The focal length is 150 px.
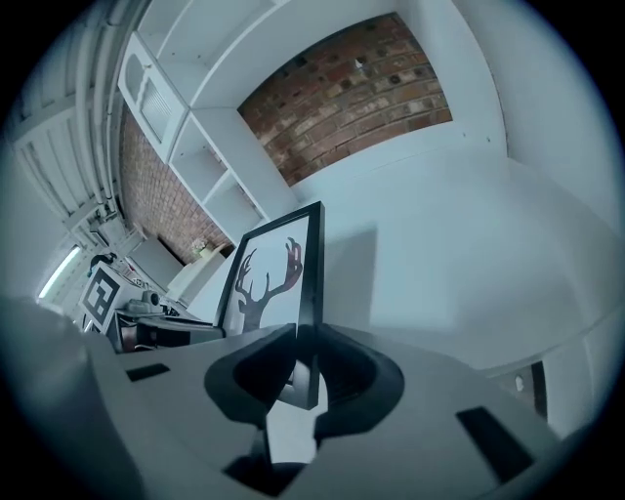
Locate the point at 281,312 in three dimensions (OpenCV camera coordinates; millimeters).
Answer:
(-24, 54, 125)

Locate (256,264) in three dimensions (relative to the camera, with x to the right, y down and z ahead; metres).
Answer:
(-0.060, 0.013, 0.162)

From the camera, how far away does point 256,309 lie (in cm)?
13.7

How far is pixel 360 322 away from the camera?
5.42 inches

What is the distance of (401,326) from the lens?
0.113m

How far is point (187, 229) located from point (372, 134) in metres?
1.726

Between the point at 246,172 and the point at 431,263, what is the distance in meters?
0.534

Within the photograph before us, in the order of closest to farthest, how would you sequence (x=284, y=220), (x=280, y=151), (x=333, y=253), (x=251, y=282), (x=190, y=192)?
(x=251, y=282) → (x=284, y=220) → (x=333, y=253) → (x=190, y=192) → (x=280, y=151)

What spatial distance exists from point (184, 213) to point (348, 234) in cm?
153.1

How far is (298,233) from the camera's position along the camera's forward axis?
0.502ft

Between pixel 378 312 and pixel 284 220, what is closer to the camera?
pixel 378 312

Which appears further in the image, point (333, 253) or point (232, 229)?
point (232, 229)

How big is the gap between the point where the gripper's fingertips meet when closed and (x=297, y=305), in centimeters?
1.8

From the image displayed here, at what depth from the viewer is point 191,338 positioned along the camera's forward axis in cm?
12.3

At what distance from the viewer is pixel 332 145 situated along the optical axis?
1.731ft

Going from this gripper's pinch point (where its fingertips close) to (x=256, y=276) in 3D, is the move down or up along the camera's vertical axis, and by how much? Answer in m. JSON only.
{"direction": "up", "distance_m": 0.026}

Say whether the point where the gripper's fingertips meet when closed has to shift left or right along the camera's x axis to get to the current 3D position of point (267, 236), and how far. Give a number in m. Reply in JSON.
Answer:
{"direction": "left", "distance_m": 0.045}

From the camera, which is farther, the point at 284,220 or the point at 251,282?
the point at 284,220

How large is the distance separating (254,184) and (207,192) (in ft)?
0.947

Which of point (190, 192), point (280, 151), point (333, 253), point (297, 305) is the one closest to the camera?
point (297, 305)

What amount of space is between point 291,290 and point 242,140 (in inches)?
23.13

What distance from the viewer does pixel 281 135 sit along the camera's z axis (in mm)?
544

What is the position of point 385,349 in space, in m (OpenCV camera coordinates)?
(0.067, 0.085, 0.107)

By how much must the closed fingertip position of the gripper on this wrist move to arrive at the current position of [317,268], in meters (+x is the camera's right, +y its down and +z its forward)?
(0.015, -0.039, 0.021)

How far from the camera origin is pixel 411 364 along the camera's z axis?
86 mm

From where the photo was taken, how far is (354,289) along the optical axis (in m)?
0.172

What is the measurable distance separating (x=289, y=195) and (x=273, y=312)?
0.570 metres
